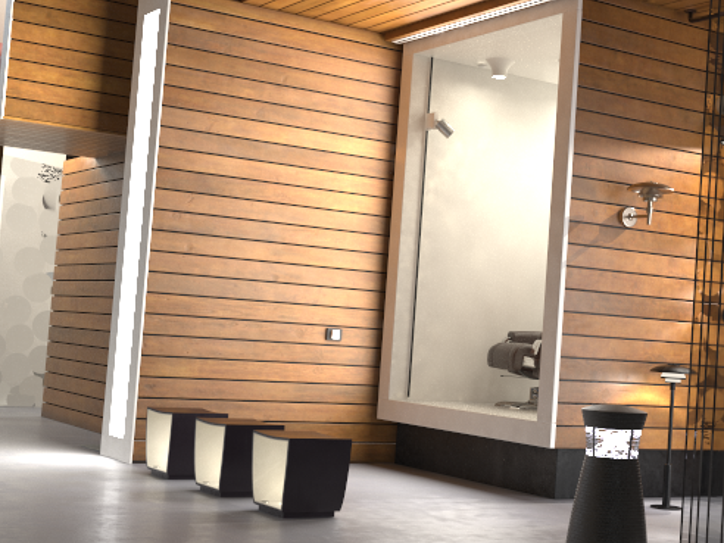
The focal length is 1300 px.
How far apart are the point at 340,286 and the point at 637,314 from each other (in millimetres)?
2261

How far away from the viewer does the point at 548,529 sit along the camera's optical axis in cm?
650

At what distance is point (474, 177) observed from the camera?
9.51m

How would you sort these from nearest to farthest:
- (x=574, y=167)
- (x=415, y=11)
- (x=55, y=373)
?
(x=574, y=167)
(x=415, y=11)
(x=55, y=373)

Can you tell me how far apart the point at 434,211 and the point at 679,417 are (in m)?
2.39

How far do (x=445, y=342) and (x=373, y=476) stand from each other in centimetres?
131

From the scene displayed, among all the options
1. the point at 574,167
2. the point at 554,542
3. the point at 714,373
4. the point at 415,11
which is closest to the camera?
the point at 714,373

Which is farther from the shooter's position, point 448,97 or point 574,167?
point 448,97

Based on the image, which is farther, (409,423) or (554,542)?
(409,423)

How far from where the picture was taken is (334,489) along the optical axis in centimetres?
648

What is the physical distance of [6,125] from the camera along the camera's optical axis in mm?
9613

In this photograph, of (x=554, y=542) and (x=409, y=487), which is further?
(x=409, y=487)

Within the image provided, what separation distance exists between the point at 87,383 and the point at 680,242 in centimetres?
515

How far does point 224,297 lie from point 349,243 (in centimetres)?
100

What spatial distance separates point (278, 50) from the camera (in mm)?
8952

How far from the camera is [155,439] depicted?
315 inches

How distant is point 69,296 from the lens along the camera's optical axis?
454 inches

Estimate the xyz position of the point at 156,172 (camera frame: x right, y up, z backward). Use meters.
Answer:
(-1.30, 0.63, -8.53)

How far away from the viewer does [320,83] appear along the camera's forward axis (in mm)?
9105

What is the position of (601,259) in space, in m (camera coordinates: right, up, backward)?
(1.43, 0.07, -7.71)

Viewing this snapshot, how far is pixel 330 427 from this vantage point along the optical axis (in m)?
9.13

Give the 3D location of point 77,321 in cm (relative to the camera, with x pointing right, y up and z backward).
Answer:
(-236, -42, -1120)

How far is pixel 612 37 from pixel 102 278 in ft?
16.0
